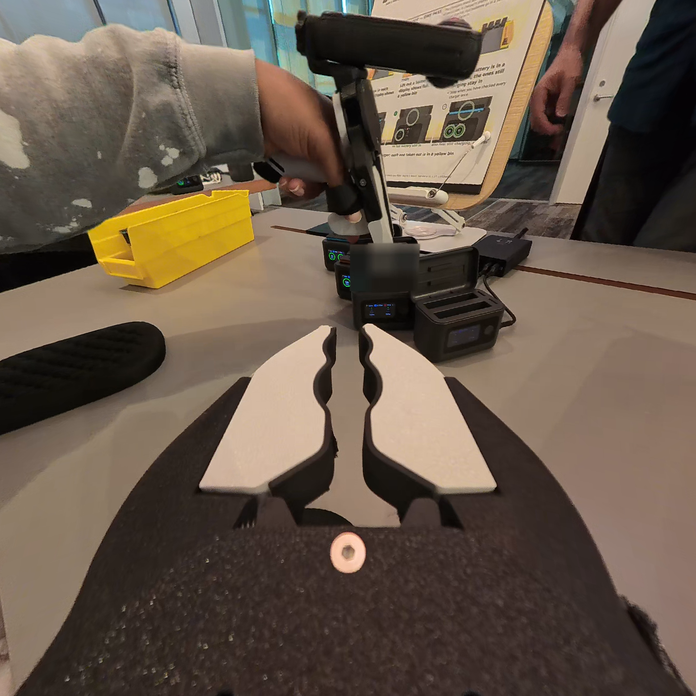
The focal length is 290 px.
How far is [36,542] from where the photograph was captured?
0.611 ft

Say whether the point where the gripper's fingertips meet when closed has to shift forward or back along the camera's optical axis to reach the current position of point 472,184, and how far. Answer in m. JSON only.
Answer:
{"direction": "forward", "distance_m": 0.255}

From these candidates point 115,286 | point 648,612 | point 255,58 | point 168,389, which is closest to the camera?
point 648,612

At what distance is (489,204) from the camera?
3.454m

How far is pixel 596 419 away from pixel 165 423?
0.353m

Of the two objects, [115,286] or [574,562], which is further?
[115,286]

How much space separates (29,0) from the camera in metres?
2.461

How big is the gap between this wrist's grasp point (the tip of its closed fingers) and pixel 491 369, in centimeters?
19.2

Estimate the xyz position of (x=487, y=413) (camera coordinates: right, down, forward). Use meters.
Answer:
(0.039, 0.018, 0.082)

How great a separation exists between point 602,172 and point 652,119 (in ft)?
0.328

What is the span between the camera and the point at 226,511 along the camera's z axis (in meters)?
0.059

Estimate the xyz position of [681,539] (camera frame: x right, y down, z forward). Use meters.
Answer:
(0.181, 0.104, 0.159)

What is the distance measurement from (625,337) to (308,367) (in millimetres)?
357

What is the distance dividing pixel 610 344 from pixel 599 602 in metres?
0.331

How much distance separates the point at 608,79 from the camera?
2.606 meters

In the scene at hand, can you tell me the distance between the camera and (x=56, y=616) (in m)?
0.155

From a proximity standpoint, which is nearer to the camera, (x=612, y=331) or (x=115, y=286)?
(x=612, y=331)

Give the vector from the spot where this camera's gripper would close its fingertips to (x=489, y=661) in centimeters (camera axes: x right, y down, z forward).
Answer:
(1.9, 5.0, -10.5)

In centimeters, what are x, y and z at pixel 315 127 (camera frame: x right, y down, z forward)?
(-2.5, -17.3, 22.9)

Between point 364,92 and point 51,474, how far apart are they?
0.374m

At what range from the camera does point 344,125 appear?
221 mm

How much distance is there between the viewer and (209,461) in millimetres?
69

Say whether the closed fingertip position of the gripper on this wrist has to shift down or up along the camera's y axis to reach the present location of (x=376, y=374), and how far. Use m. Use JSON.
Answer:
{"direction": "down", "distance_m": 0.017}

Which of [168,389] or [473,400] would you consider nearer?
[473,400]

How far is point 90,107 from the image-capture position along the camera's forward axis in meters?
0.197

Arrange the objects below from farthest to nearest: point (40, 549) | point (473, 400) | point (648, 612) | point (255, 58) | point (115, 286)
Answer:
point (115, 286)
point (255, 58)
point (40, 549)
point (648, 612)
point (473, 400)

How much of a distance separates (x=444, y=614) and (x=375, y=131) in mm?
294
